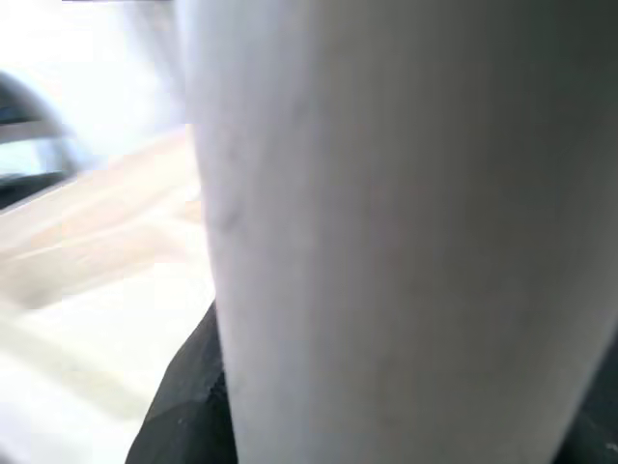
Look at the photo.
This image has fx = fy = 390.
Checking: how far is the spot at pixel (349,440) from my camera right now (inches)?
Answer: 2.2
How far does the leg at (386,233) sit from the spot at pixel (421,360) (inches)?
Answer: 0.7
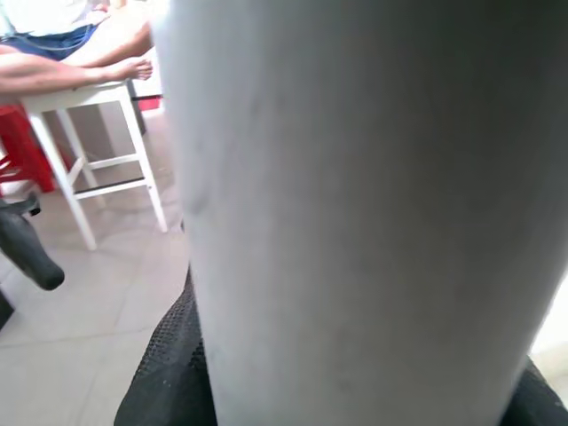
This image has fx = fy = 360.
Checking: how far is the leg at (356,204) from my camera right now (inches)?
Answer: 1.9
How far does the spot at pixel (381,169) sit from the leg at (356,204) (inches)?
Answer: 0.2
